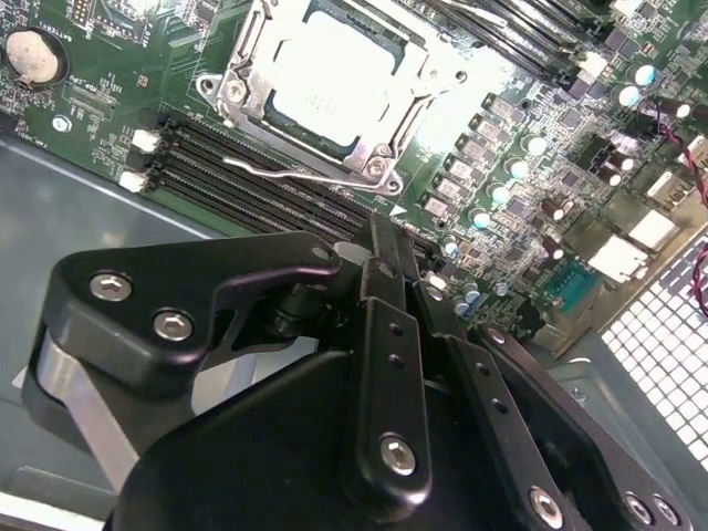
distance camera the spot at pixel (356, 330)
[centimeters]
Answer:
9.4 centimetres
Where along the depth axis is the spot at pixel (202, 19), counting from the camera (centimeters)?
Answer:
18.1 centimetres
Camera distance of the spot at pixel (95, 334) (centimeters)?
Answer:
6.5 centimetres
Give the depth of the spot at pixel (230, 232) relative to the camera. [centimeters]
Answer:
22.7 centimetres
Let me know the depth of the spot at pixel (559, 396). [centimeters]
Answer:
10.3 centimetres
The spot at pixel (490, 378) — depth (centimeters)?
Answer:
9.1 centimetres
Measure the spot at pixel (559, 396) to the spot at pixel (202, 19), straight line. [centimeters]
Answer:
19.0 centimetres
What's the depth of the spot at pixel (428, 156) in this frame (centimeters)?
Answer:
20.8 centimetres
